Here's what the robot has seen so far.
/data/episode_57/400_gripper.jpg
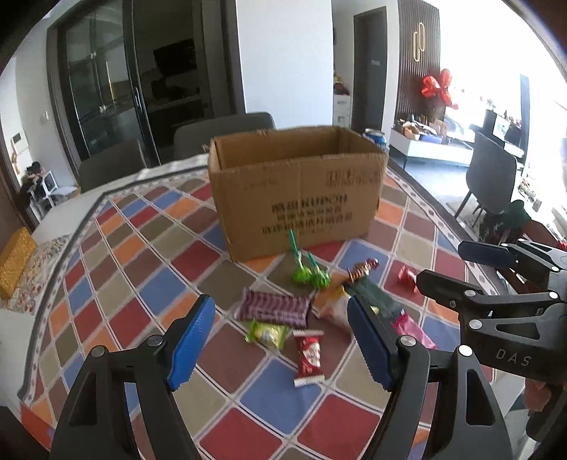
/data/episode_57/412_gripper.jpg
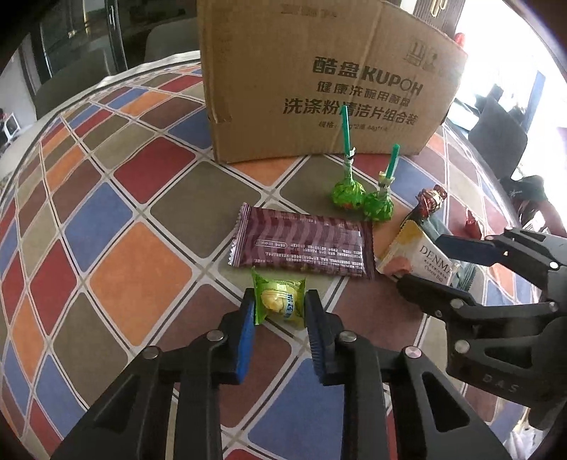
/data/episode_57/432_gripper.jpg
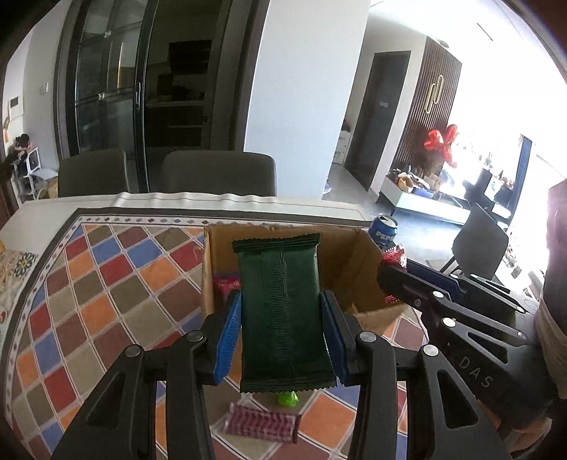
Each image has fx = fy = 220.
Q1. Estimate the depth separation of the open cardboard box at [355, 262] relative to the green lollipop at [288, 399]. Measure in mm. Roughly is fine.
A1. 113 millimeters

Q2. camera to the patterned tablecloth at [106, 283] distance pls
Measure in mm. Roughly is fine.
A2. 314 millimeters

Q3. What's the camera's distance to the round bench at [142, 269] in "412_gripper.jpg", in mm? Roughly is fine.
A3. 126 millimeters

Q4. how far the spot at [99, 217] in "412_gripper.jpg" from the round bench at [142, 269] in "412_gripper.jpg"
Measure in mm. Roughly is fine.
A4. 74 millimeters

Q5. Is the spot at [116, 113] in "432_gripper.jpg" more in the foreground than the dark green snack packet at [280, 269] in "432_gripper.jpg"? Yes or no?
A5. No

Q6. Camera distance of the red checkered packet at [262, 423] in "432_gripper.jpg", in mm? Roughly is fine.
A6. 204 millimeters

